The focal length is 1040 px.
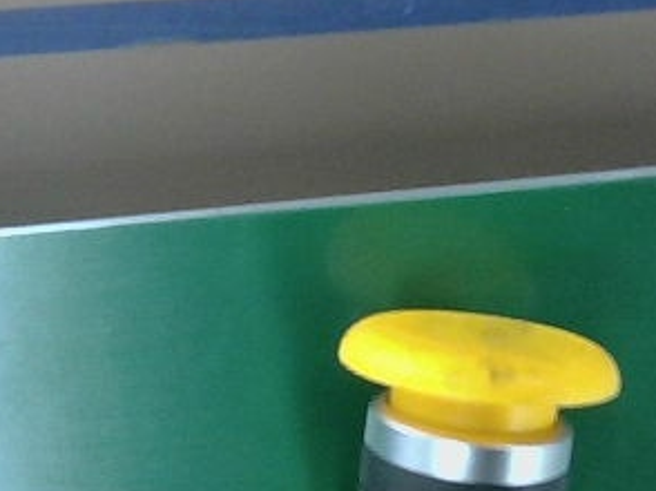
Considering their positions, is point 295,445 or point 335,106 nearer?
point 295,445

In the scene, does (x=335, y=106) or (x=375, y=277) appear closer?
(x=375, y=277)

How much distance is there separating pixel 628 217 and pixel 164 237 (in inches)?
3.05

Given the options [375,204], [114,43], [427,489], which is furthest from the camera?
[114,43]

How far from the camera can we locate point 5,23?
241mm

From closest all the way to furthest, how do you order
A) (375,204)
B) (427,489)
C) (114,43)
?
(427,489), (375,204), (114,43)

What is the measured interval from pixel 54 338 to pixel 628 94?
14.4cm

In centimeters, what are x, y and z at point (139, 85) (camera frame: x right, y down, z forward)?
(-4.3, -3.6, 24.2)

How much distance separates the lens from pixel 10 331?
17.5cm

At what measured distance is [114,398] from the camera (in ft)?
0.577

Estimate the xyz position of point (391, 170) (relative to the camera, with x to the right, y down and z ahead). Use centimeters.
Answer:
(1.5, -1.7, 24.3)

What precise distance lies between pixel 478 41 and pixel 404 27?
1.7cm

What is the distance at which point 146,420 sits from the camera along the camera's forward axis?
17.6 centimetres

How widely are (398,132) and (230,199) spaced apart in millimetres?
42

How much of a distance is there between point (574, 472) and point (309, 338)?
0.170ft

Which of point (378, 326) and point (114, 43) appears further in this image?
point (114, 43)

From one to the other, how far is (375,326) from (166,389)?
4.0 cm

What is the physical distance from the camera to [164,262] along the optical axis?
0.174 meters

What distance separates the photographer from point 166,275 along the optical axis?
0.174 metres

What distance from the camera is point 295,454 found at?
176 mm

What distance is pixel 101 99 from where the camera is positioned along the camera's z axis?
242mm

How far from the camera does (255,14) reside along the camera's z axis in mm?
241

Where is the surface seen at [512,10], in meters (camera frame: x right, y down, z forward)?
(0.042, -0.054, 0.242)
